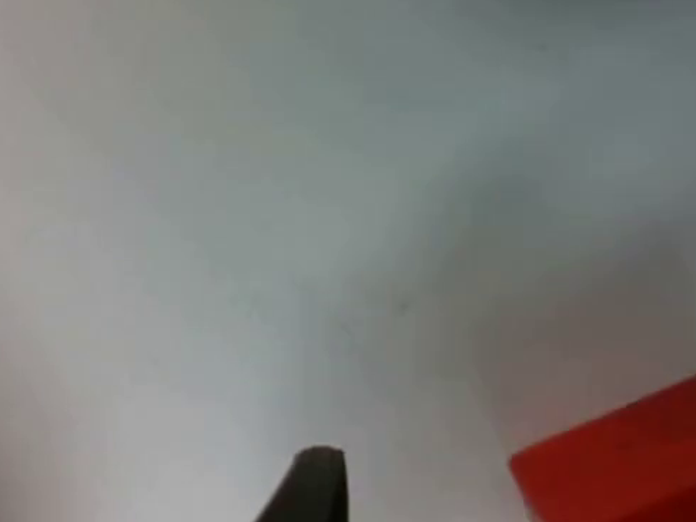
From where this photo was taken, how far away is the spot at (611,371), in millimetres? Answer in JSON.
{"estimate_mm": 165}

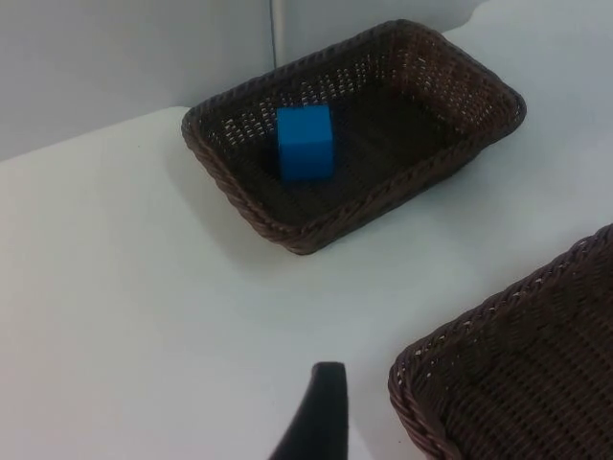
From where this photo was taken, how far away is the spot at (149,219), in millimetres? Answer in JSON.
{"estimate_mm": 572}

